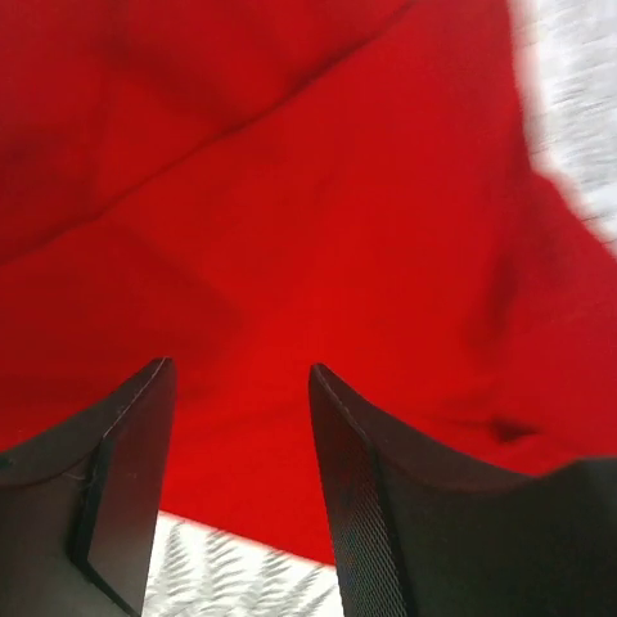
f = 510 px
Would the red cloth seen at column 250, row 192 remain out ahead of the end effector after it moves 2 inches forward? yes
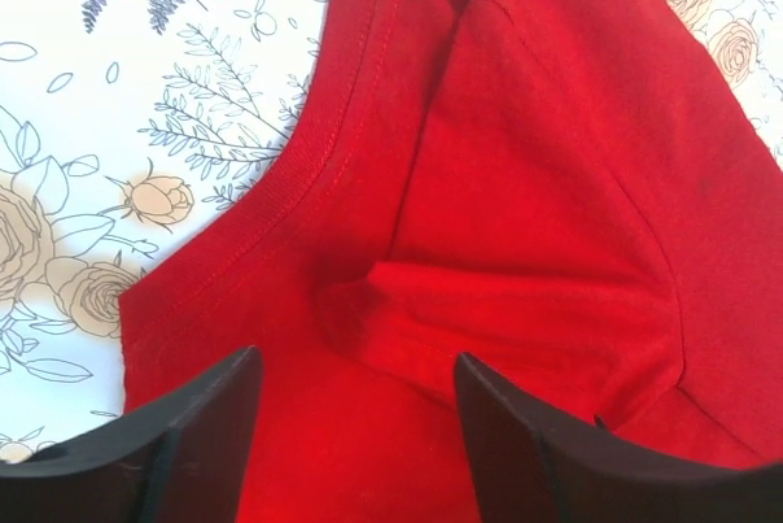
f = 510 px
Would the floral cloth seen at column 125, row 109 remain out ahead of the end effector after it moves 5 inches forward? no
